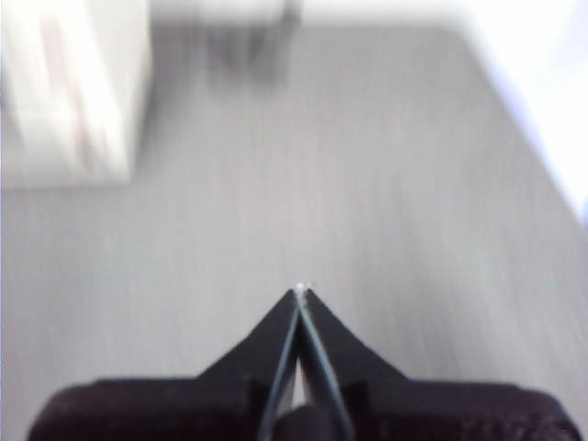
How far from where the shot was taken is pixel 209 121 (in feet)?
1.906

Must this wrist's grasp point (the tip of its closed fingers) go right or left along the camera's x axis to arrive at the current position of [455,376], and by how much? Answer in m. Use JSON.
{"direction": "right", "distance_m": 0.145}

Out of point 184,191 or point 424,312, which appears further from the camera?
point 184,191

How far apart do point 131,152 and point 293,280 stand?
26.8 cm

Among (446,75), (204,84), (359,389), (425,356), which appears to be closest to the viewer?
(359,389)

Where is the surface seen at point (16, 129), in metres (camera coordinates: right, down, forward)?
(-0.302, -0.096, 0.441)

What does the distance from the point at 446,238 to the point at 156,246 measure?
1.091ft

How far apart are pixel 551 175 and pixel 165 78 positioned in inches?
22.49

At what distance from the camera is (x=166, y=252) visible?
446 millimetres

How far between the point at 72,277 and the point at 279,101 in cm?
37.0

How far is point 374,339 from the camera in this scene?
408mm

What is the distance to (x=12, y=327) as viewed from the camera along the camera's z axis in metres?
0.382

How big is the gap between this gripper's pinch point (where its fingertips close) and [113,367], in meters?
0.308

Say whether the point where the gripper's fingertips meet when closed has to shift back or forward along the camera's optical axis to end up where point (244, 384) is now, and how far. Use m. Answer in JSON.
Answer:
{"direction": "back", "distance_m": 0.077}

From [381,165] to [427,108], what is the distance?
0.159m

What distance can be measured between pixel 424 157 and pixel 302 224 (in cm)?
21.4

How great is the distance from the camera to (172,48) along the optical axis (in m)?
0.667

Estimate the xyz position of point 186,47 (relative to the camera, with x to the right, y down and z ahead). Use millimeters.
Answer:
(-184, -278, 671)

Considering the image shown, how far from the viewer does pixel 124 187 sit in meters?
0.492

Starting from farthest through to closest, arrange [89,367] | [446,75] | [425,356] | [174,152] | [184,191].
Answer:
[446,75]
[174,152]
[184,191]
[425,356]
[89,367]

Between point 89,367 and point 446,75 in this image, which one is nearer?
point 89,367

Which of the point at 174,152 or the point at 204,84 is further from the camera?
the point at 204,84

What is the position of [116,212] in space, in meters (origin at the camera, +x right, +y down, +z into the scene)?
(-0.209, -0.007, 0.470)

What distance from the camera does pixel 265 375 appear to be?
0.080 meters

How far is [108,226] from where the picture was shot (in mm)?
458

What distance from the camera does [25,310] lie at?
393mm

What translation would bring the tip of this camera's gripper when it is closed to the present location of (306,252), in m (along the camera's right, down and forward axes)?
(0.006, 0.011, 0.330)
